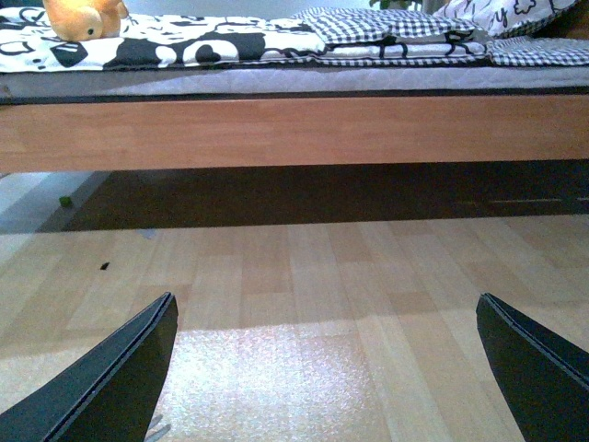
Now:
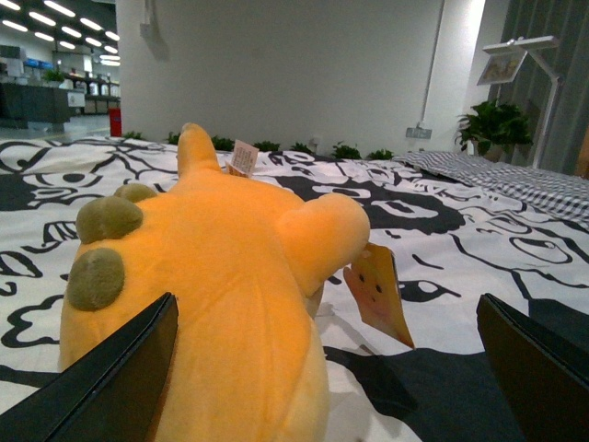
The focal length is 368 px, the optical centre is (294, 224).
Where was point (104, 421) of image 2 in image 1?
on the gripper
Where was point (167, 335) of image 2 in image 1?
on the gripper
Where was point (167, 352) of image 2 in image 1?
on the gripper
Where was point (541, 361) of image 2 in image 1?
on the gripper
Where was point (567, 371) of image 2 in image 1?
on the gripper
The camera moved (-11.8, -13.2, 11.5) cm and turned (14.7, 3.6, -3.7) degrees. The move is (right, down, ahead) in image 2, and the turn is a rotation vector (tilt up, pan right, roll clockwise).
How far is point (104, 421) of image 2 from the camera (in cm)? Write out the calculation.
Same point in image 1: it moves with the camera, so can't triangulate
Depth ≈ 6.7 cm
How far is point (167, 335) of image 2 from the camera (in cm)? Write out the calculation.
Same point in image 1: it moves with the camera, so can't triangulate
Depth ≈ 9.3 cm
